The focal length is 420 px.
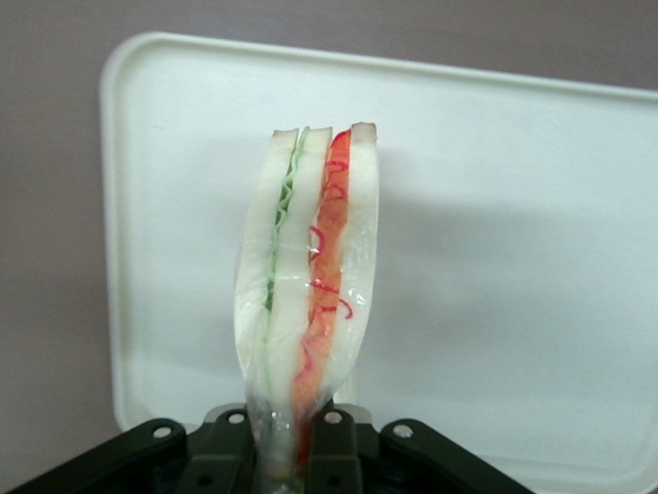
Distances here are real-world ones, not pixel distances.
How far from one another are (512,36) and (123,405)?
33.1 cm

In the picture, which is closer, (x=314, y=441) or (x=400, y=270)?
(x=314, y=441)

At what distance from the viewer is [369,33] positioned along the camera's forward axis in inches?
8.74

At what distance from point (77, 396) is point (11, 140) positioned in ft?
0.567

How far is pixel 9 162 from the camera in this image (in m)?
0.247

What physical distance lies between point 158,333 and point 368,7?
9.14 inches

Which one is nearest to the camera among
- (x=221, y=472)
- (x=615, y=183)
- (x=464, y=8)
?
(x=221, y=472)

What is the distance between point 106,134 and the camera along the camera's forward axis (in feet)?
0.788

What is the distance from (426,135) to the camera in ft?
0.765

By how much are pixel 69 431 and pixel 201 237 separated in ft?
0.596

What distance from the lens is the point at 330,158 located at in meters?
0.168

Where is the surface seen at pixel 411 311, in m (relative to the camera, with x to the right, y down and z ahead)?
(0.052, 0.040, 0.262)

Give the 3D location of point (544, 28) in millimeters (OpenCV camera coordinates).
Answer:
(112, -114, 218)

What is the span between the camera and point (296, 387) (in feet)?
0.388

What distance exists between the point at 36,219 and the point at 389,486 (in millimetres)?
259

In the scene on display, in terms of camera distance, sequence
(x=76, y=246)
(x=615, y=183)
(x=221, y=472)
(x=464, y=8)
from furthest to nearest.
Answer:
1. (x=76, y=246)
2. (x=615, y=183)
3. (x=464, y=8)
4. (x=221, y=472)

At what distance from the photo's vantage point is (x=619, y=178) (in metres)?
0.236

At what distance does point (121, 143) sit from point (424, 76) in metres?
0.175

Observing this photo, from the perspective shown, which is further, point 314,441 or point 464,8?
point 464,8

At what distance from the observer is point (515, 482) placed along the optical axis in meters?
0.090

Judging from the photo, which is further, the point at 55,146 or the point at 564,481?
the point at 564,481

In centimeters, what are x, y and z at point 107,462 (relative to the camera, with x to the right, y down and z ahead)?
(-5.2, 5.1, 9.7)

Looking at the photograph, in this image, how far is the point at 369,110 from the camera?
231mm
